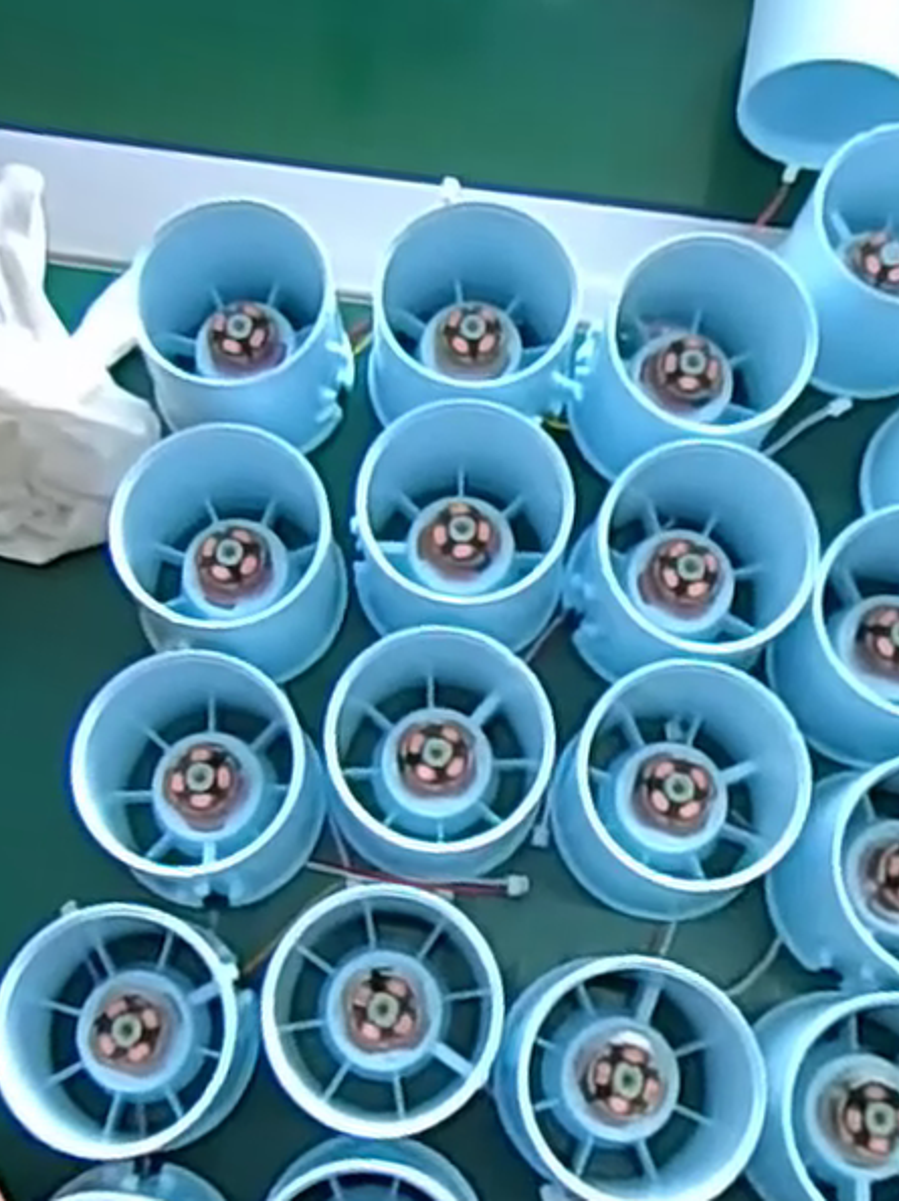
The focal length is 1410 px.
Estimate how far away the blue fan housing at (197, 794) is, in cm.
33.7
